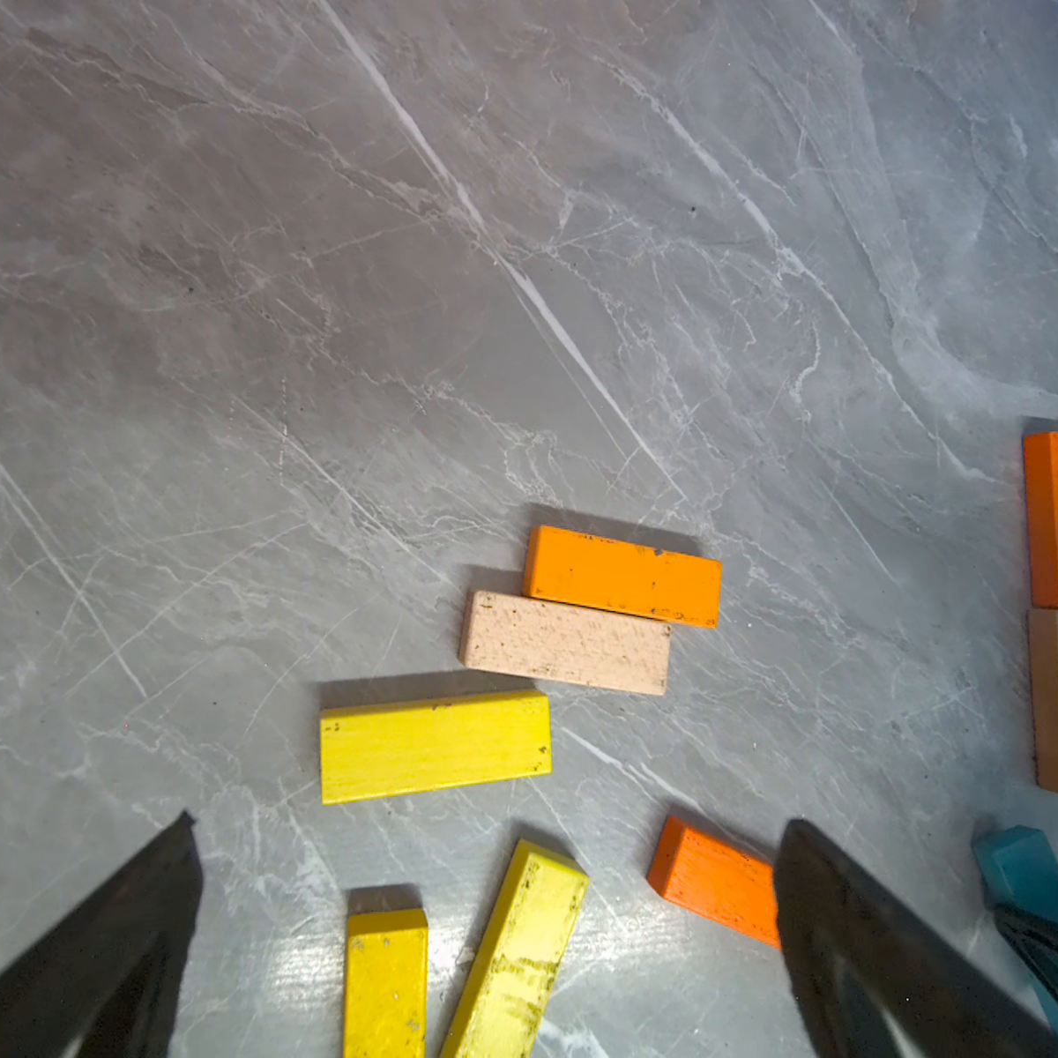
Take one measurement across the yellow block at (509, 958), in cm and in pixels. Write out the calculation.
Physical size ≈ 3.2 cm
Edges: (478, 947), (557, 975)
Size in the image = sqrt((557 - 478)^2 + (975 - 947)^2) = 84 px
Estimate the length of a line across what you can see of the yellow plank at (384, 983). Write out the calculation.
Physical size ≈ 2.9 cm
Edges: (345, 983), (427, 985)
Size in the image = sqrt((427 - 345)^2 + (985 - 983)^2) = 82 px
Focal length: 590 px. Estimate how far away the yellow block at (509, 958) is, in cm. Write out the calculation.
Depth = focal length * physical size / size in the image = 590 * 3.2 / 84 = 22.5 cm
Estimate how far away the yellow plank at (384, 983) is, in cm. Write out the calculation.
Depth = focal length * physical size / size in the image = 590 * 2.9 / 82 = 20.9 cm
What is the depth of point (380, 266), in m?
0.250
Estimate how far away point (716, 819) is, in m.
0.267
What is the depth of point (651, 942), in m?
0.254
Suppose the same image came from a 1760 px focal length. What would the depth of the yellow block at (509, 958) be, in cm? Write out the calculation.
Depth = focal length * physical size / size in the image = 1760 * 3.2 / 84 = 67.0 cm
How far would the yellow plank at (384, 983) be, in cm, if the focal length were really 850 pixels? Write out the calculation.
Depth = focal length * physical size / size in the image = 850 * 2.9 / 82 = 30.1 cm
